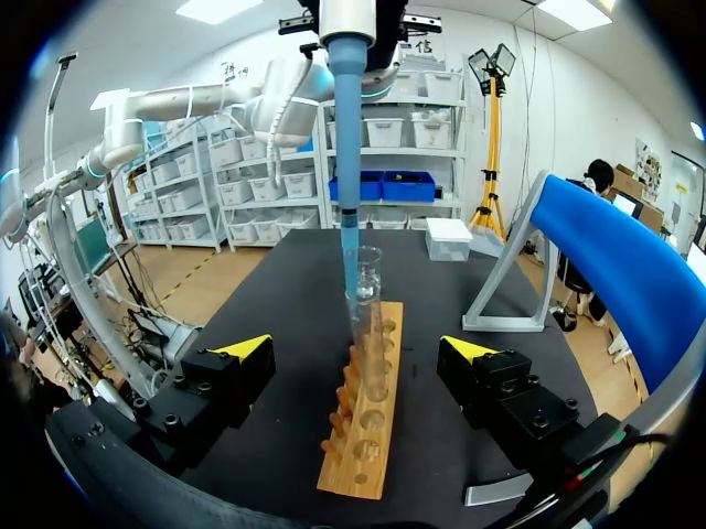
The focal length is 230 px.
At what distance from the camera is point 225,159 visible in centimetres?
180.1

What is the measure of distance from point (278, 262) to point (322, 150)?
1.422 meters

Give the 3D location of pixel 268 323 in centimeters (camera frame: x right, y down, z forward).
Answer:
(-16.3, 12.0, 39.3)

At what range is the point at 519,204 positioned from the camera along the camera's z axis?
79.76 inches

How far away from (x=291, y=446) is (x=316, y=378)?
0.110m

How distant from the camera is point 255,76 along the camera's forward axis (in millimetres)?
1829

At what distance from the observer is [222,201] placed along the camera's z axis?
6.818 feet

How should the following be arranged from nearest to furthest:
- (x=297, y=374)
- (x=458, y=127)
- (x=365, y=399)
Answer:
1. (x=365, y=399)
2. (x=297, y=374)
3. (x=458, y=127)

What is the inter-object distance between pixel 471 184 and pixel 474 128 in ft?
1.925

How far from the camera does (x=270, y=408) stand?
0.247 meters

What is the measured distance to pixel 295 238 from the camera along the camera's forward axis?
0.716 metres

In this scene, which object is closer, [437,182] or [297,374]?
[297,374]

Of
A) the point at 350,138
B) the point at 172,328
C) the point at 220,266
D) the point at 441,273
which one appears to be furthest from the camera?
the point at 220,266

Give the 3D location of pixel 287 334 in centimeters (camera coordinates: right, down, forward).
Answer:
(-12.0, 13.1, 37.0)

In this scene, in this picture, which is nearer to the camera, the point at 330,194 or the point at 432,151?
the point at 432,151

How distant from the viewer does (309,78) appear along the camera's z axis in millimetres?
291

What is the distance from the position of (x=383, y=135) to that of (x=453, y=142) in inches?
29.91

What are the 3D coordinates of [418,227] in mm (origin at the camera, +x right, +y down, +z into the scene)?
(553, -275, 2064)

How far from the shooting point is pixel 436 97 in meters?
1.388

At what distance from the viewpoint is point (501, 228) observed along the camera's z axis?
6.297ft

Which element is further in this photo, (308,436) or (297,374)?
(297,374)

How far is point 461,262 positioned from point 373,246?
0.797 feet

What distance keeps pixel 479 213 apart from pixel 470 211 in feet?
2.231
